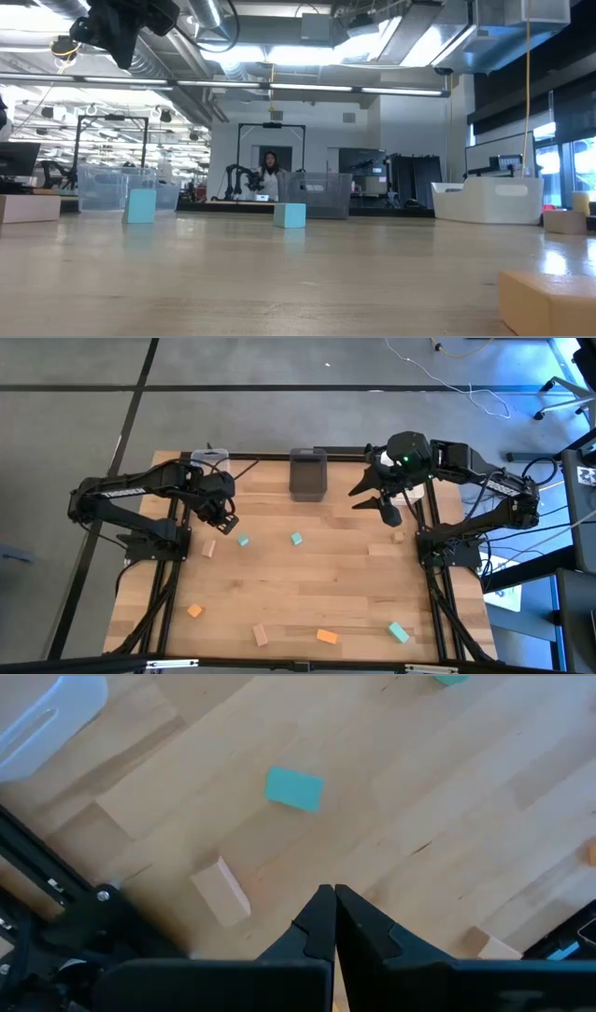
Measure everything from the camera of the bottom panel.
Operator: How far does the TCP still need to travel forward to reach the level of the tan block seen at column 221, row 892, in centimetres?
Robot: ~15.7 centimetres.
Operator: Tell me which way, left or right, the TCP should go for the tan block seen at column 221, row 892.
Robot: Left.
